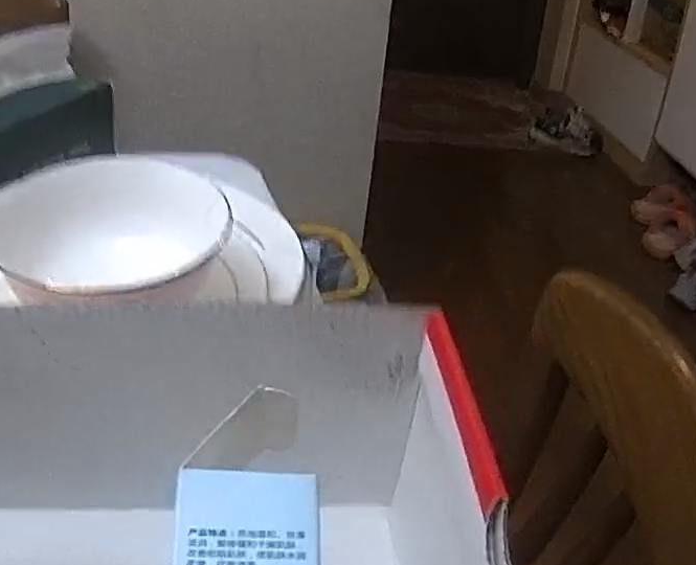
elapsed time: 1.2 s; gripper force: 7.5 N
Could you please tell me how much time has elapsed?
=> 1.2 s
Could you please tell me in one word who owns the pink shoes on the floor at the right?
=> Unknown
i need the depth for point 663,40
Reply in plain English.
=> Close to 2.37 metres.
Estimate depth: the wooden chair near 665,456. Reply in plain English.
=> 0.39 metres from the camera.
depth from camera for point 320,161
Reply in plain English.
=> About 1.36 metres from the camera.
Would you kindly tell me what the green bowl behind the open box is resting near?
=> The bowl is white inside, not green.
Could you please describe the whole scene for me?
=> A light blue box with printed text sits in an open box with a red edge, and a white bowl is behind it. The curved back of a wooden chair is on the right. Beyond them is a dark brown floor with some shoes on it and a rug near a dark doorway.
